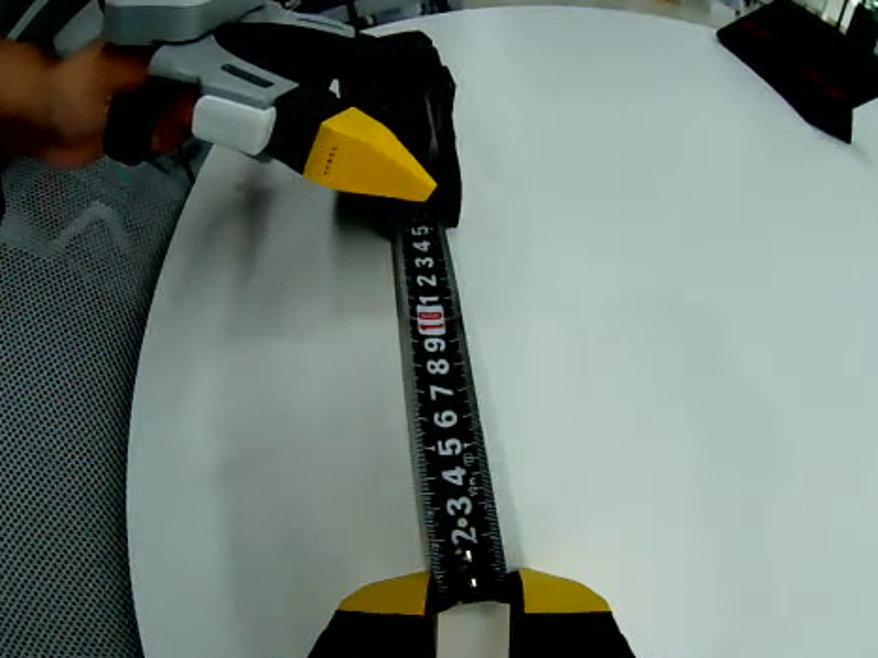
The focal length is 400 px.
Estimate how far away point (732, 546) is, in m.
0.122
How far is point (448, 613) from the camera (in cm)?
12.3
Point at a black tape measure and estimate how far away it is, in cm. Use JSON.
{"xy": [467, 564], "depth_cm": 10.5}
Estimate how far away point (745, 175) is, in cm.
19.1
